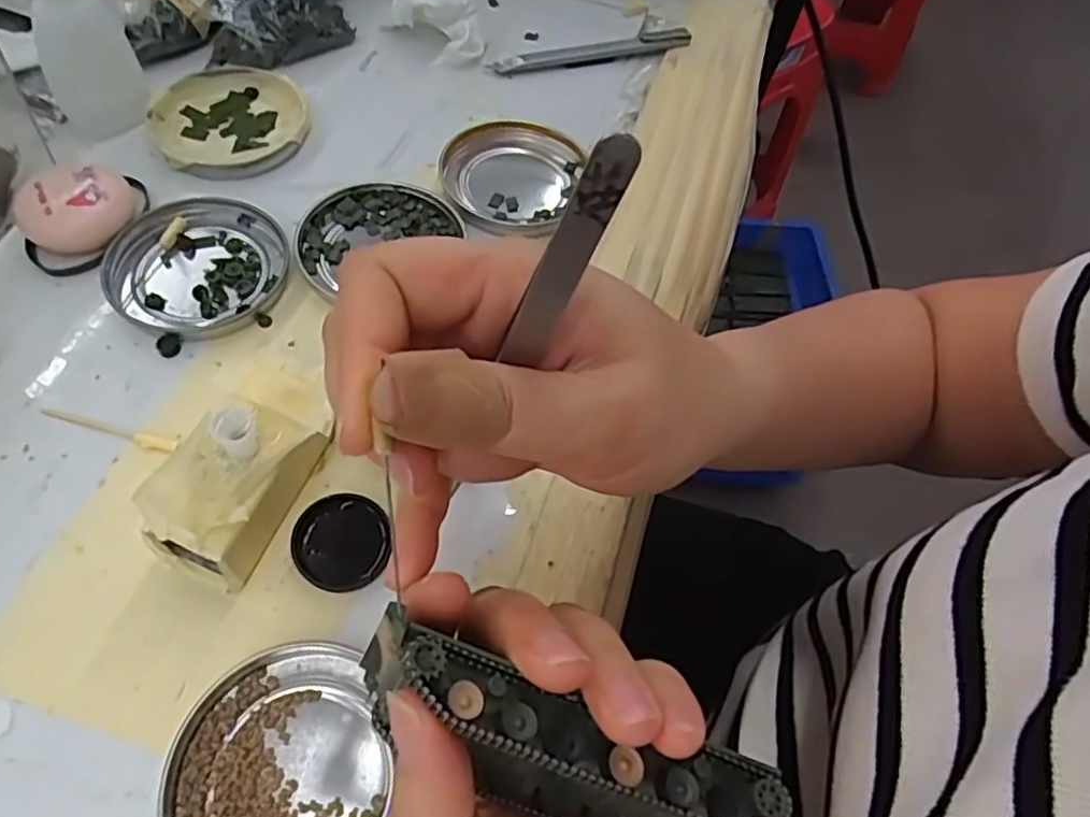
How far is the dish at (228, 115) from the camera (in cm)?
37.5
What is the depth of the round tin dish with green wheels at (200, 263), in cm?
32.3
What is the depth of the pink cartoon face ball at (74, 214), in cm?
32.3
